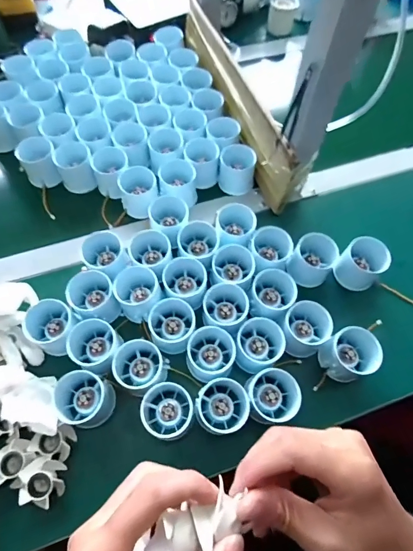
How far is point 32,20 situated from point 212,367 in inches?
31.75

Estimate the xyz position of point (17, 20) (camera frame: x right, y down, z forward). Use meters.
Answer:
(-0.390, -0.527, 0.710)

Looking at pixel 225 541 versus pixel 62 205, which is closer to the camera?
pixel 225 541

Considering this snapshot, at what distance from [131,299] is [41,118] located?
336mm

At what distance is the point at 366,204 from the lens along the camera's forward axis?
52.5 centimetres

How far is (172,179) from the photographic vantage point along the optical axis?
0.50m

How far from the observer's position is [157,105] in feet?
1.80

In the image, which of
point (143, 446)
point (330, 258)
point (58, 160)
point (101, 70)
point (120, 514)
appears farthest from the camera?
point (101, 70)

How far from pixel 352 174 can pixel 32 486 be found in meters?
0.58

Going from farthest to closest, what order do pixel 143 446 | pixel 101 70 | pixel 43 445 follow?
pixel 101 70 > pixel 143 446 > pixel 43 445

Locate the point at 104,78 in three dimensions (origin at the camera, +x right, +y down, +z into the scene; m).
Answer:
(-0.173, -0.336, 0.585)

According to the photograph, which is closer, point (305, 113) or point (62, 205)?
point (305, 113)

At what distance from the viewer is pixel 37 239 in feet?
3.56

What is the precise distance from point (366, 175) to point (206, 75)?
1.035 feet

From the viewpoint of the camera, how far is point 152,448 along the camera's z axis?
0.40 meters

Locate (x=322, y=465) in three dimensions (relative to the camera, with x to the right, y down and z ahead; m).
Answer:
(0.070, 0.115, 0.208)

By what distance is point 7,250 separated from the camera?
3.388ft

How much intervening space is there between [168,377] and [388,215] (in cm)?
39.9

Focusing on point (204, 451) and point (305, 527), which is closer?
point (305, 527)

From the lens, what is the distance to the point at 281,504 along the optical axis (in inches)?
8.41

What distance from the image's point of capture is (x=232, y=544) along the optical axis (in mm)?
201

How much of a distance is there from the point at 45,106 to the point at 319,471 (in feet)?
2.02

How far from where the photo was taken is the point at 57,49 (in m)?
0.61
